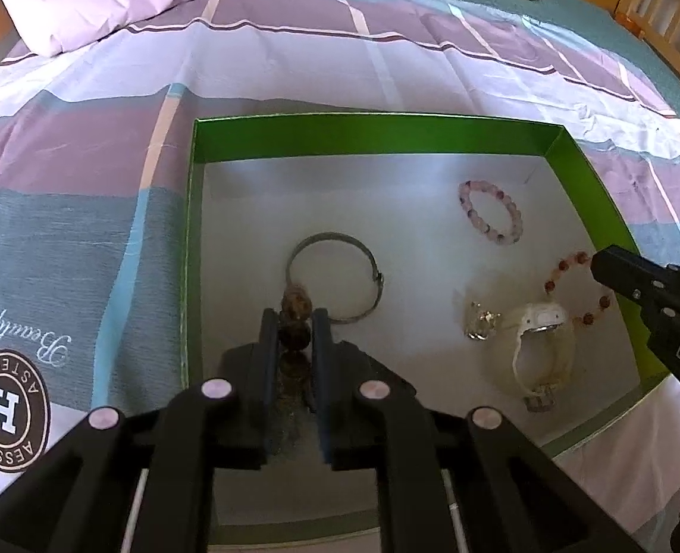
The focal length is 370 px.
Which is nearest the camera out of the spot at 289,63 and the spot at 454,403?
The spot at 454,403

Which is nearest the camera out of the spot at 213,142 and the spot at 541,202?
The spot at 213,142

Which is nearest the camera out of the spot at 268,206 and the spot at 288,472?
The spot at 288,472

